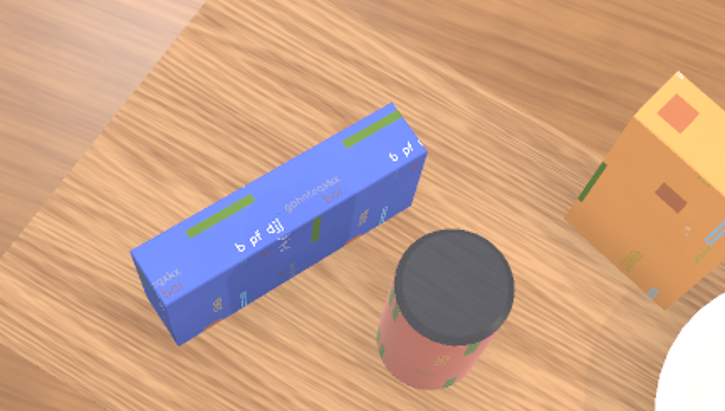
1. Give me the range from the camera to the box @ x=281, y=223. Tell me briefly.
Somewhere near 25.5 inches.
2. I need the depth offset of the point at x=601, y=140 relative to the point at x=240, y=220, please. Answer in a sentence.
Depth difference is 5.4 inches.
3. The can @ x=443, y=307 and the point at x=183, y=358: how much farther off is the second one? Tell me briefly.
4.1 inches more distance.
4. Would the point at x=198, y=193 be more than 20 inches from the camera in this shot? (Y/N)
Y
